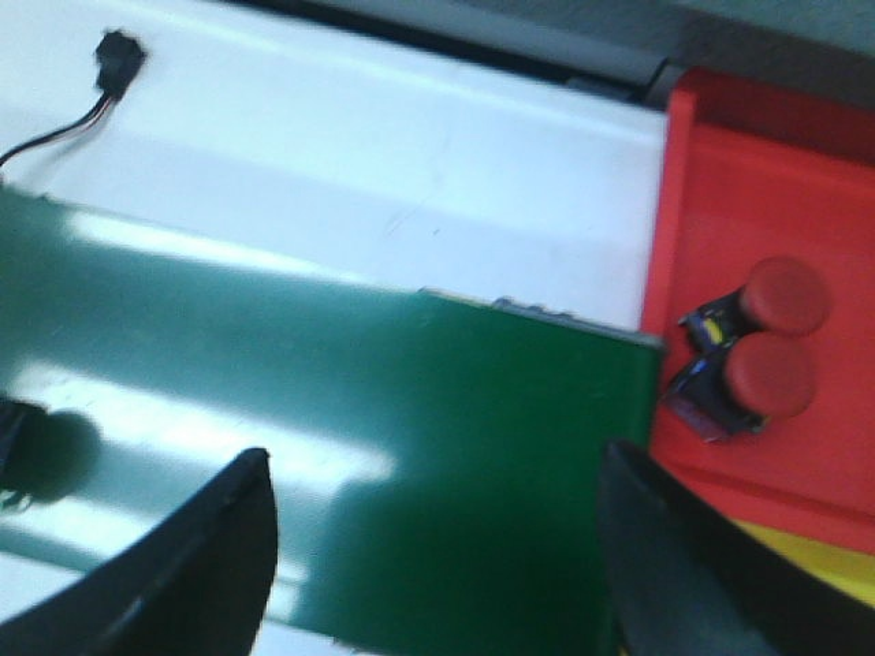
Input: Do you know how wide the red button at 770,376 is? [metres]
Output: Roughly 0.038 m
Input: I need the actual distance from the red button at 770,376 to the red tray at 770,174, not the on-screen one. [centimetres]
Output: Roughly 16.8 cm
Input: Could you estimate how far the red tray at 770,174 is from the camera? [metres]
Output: Roughly 0.402 m
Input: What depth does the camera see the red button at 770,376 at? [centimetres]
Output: Roughly 28.8 cm
